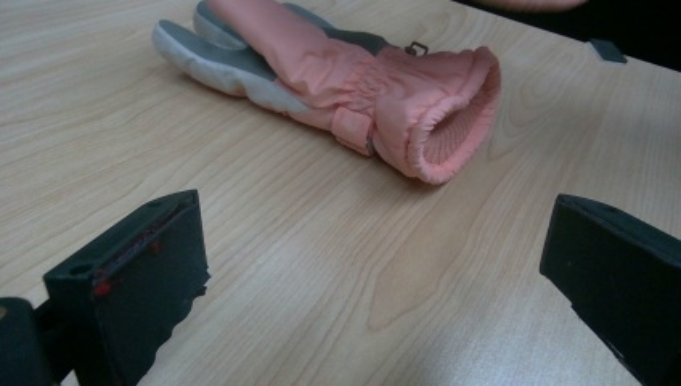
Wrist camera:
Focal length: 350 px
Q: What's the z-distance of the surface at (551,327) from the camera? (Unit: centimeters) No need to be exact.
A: Roughly 14 cm.
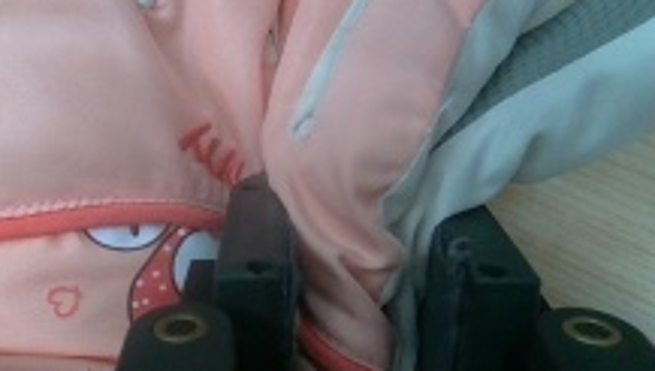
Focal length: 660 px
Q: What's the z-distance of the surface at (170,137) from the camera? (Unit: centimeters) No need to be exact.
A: Roughly 8 cm.
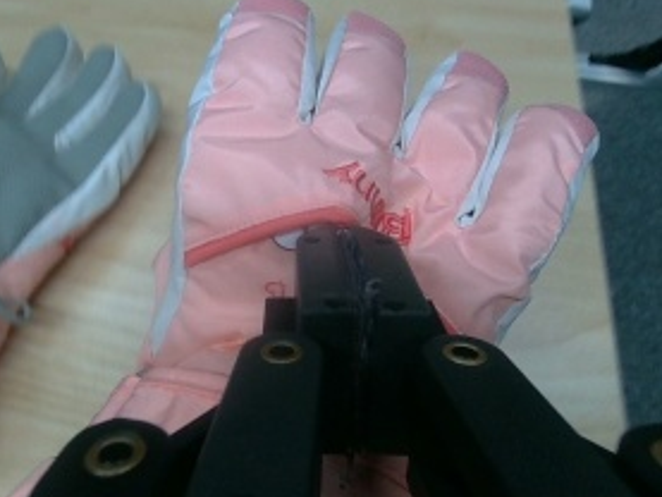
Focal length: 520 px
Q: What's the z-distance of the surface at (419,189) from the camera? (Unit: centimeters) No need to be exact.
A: Roughly 14 cm.
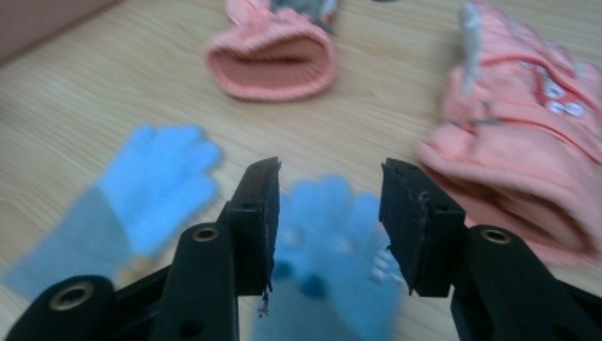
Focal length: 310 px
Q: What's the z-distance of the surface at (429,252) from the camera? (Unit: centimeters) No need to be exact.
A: Roughly 7 cm.
